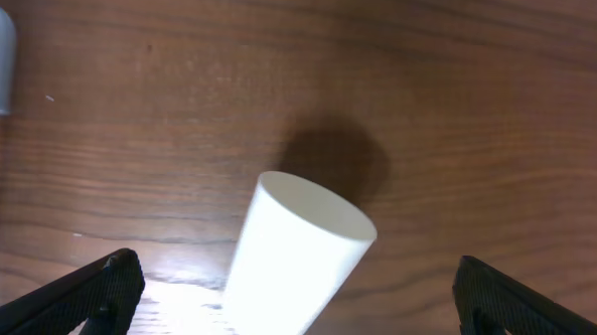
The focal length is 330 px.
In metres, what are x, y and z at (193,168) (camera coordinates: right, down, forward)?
(-0.074, 0.001, 0.230)

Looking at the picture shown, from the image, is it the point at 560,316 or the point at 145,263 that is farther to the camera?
the point at 145,263

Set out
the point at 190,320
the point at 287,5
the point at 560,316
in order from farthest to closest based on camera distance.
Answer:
the point at 190,320 → the point at 287,5 → the point at 560,316

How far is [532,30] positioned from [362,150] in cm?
14.2

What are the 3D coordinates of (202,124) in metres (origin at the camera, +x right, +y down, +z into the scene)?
(-0.067, -0.030, 0.228)

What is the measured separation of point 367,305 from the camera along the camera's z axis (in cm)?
24.1

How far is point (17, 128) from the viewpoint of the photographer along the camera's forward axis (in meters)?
0.227

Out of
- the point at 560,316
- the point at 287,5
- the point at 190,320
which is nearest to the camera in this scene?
the point at 560,316

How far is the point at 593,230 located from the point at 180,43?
0.322 metres

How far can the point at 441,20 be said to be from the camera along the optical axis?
222 millimetres

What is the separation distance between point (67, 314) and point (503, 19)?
278 millimetres

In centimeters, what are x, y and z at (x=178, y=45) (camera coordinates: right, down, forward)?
(-8.3, -8.5, 22.3)

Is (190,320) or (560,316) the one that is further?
(190,320)

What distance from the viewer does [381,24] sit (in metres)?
0.222

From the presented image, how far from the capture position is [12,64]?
0.731ft

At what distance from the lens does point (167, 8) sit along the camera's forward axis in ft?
0.722

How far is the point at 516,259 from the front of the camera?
238 millimetres

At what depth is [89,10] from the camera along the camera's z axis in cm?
22.0

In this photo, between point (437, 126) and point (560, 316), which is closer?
point (560, 316)

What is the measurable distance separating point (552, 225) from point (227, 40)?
10.46 inches

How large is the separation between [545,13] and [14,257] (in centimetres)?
41.5

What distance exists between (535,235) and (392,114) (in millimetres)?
136

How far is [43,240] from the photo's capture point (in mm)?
234
